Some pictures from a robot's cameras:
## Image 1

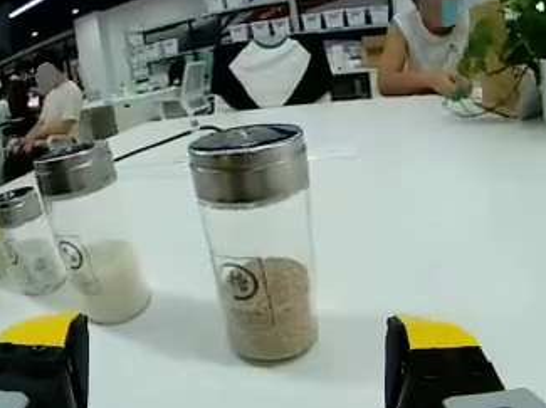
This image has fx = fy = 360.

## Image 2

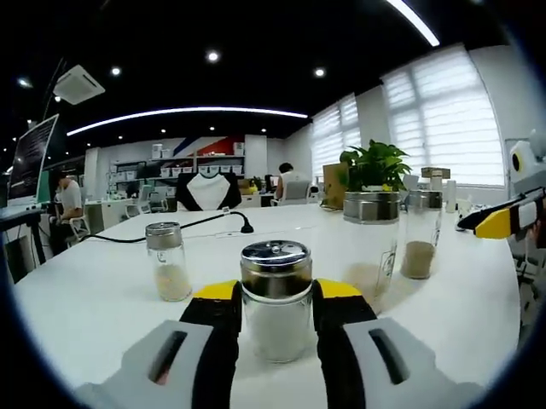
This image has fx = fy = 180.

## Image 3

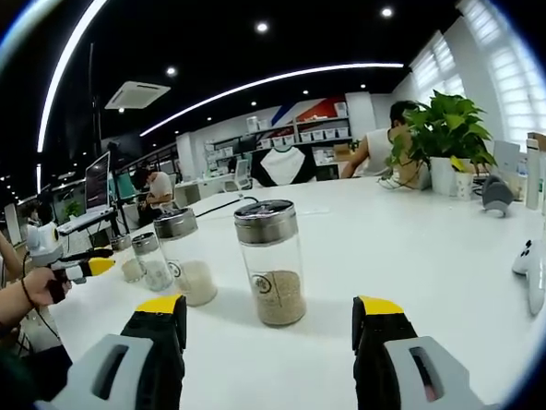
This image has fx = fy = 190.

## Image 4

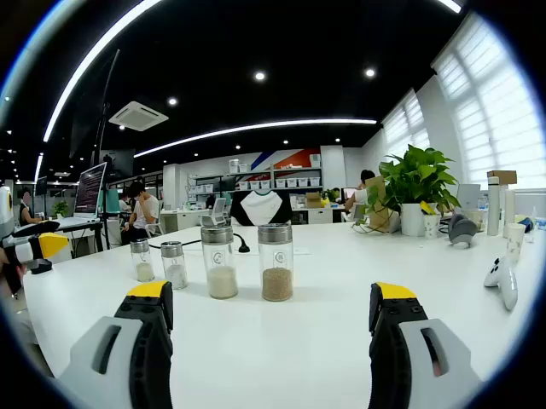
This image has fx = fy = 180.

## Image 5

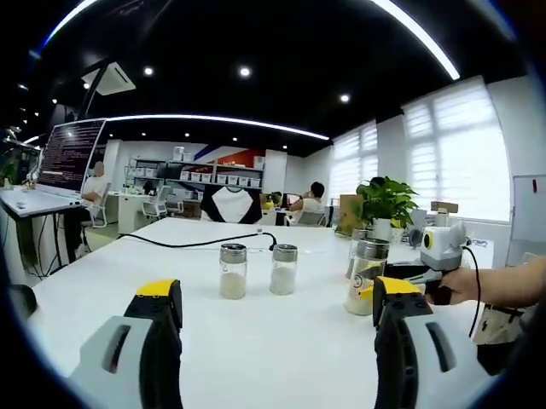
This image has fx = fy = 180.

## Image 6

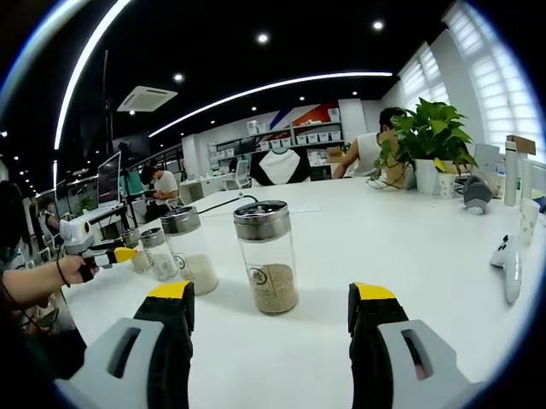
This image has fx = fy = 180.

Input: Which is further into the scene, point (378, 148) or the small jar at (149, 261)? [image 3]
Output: point (378, 148)
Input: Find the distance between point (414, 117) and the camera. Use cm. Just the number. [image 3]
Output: 48.4
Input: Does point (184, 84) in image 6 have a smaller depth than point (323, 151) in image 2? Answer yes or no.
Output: Yes
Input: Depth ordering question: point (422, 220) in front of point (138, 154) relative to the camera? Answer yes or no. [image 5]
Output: Yes
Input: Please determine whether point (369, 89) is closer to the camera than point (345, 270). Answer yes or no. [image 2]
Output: No
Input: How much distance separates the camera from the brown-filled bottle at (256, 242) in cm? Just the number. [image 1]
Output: 15.5
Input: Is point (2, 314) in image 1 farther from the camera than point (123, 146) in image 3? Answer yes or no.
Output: No
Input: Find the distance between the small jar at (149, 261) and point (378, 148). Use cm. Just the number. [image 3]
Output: 135.5
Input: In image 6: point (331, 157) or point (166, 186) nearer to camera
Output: point (166, 186)
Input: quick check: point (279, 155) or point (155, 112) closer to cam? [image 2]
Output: point (155, 112)
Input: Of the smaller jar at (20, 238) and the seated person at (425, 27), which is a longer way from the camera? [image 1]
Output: seated person
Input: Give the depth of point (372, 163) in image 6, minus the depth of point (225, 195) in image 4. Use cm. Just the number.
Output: -264.8
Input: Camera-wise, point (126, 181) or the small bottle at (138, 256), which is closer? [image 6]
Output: small bottle at (138, 256)
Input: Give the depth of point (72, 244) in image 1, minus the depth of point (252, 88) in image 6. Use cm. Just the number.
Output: -305.4
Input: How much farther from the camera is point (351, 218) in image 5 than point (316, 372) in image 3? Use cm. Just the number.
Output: 84.7
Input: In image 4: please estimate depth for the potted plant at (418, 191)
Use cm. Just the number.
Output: 46.5
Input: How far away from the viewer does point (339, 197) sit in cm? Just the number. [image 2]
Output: 90.7
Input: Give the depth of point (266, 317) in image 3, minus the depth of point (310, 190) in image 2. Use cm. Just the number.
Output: -273.1
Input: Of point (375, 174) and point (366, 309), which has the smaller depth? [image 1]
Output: point (366, 309)
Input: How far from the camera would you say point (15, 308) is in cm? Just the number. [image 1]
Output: 23.6
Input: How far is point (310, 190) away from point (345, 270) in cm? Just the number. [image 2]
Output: 280.9
